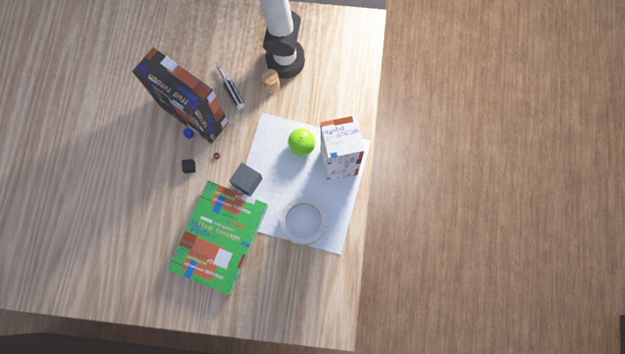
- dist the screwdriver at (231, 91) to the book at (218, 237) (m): 0.328
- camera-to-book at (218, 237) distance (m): 1.144
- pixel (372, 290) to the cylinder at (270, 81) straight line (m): 1.091
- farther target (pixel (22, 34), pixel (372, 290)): pixel (372, 290)
